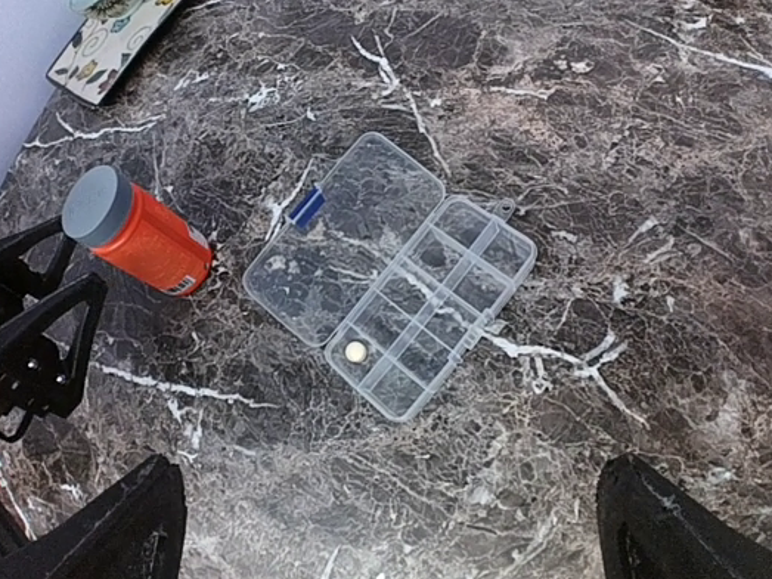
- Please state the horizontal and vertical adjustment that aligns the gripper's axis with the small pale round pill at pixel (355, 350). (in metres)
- Left 0.022 metres, then down 0.104 metres.
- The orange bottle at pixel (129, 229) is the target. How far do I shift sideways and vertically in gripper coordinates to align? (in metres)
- Left 0.161 metres, then down 0.032 metres.
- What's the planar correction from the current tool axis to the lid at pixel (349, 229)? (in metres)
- Left 0.028 metres, then down 0.056 metres.
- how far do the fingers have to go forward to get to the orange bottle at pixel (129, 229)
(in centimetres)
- 19.4 centimetres.
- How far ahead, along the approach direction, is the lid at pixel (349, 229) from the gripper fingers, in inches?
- 9.6 inches.
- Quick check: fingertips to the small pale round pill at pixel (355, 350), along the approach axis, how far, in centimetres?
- 17.6 centimetres.
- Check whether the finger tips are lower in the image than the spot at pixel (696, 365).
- Yes.
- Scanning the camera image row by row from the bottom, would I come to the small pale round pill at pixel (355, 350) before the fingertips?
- No.
